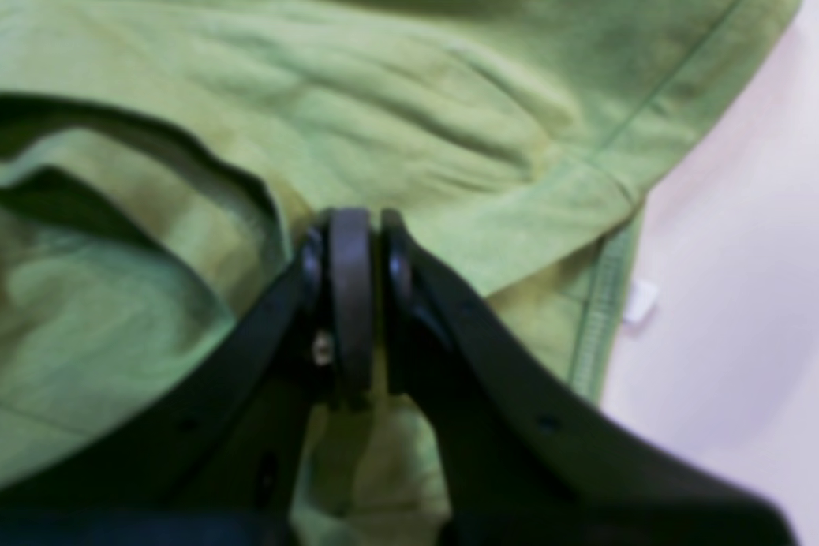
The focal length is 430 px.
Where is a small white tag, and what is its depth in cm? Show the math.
Pixel: (641, 301)
Edge pixels: (634, 327), (646, 280)
Size in the image = sqrt((646 - 634)^2 + (327 - 280)^2) = 49 px
Physical size: about 1.5 cm
Distance = focal length * physical size / size in the image = 430 * 1.5 / 49 = 13.2 cm
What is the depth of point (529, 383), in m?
0.065
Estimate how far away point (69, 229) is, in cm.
11.0
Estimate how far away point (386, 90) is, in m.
0.118
